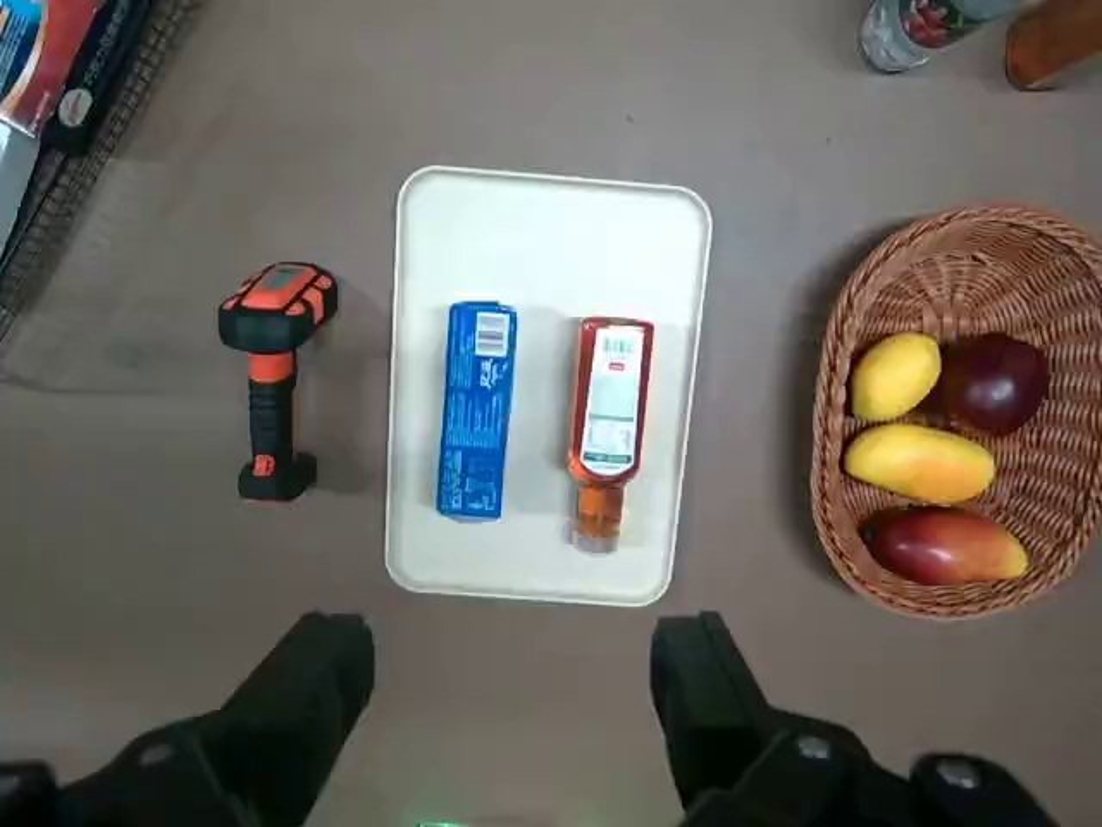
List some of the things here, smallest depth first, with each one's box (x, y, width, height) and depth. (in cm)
orange black power drill: [219, 262, 118, 239]; 49.3 cm
amber liquid bottle: [566, 317, 88, 234]; 52.6 cm
blue box: [436, 302, 81, 218]; 52.7 cm
dark purple fruit: [940, 333, 109, 103]; 53.6 cm
black mesh basket: [0, 0, 201, 343]; 54.0 cm
yellow mango: [851, 333, 89, 89]; 54.1 cm
yellow mango: [844, 424, 151, 81]; 55.1 cm
brown wicker basket: [811, 205, 291, 414]; 56.0 cm
red mango: [861, 507, 167, 79]; 56.9 cm
white tray: [386, 167, 325, 439]; 57.1 cm

